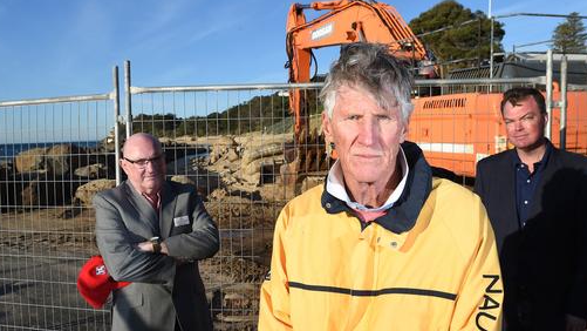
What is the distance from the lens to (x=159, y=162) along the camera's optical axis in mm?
2888

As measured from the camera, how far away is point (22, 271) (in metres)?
7.44

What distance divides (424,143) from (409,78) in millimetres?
6669

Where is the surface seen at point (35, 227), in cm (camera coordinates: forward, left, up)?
(1079, 586, -140)

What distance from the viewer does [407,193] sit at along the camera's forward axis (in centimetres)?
155

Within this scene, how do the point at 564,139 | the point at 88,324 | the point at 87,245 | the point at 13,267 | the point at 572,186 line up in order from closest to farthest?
the point at 572,186 < the point at 564,139 < the point at 88,324 < the point at 13,267 < the point at 87,245

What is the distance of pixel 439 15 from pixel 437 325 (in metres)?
39.3

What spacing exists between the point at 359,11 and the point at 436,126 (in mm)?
3619

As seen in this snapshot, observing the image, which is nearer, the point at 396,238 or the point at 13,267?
the point at 396,238

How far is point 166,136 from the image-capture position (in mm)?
3756

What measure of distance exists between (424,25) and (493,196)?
38168 mm

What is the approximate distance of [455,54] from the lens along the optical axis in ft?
106

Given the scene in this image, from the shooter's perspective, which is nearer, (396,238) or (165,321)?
(396,238)

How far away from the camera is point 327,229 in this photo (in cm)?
158

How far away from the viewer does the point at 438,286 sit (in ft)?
4.79

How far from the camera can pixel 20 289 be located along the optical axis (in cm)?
642

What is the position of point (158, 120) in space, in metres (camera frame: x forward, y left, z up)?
(3.55, 1.00, 0.34)

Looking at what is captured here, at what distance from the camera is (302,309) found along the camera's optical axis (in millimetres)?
1563

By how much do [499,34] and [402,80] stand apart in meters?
37.1

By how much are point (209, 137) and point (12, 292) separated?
4.64 meters

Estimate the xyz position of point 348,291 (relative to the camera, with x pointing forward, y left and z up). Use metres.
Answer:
(1.53, -0.18, -0.40)

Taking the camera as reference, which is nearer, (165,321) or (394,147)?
(394,147)

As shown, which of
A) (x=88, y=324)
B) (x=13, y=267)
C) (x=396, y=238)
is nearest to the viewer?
(x=396, y=238)
